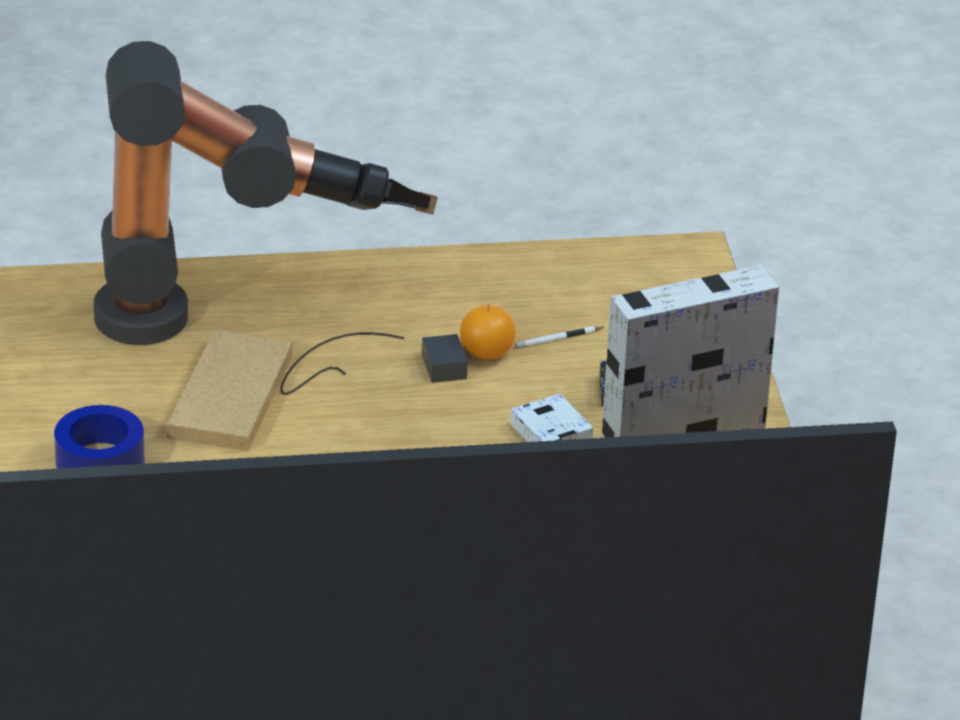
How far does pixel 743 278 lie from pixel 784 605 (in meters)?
0.439

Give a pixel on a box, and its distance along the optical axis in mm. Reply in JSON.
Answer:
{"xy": [691, 356], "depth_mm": 4451}

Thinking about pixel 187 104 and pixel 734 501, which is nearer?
pixel 734 501

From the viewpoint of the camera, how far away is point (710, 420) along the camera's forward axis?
4.526 m

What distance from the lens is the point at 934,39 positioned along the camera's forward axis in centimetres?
677.8

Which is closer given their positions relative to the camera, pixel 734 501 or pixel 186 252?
pixel 734 501

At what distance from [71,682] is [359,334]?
0.806 meters

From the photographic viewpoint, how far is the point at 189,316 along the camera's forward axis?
4831mm

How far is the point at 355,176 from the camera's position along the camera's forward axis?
472.1 centimetres

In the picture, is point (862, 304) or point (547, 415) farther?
point (862, 304)

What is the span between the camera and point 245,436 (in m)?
4.575

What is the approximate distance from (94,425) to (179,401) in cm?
12.4

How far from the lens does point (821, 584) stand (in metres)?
4.268

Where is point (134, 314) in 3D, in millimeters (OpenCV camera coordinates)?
(-467, -61, 4770)

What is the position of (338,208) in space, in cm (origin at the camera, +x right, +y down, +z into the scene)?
(-25.0, -26.7, 623.1)

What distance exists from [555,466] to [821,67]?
271.8cm

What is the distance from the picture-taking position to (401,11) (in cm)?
680.0

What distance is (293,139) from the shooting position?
4.715 metres
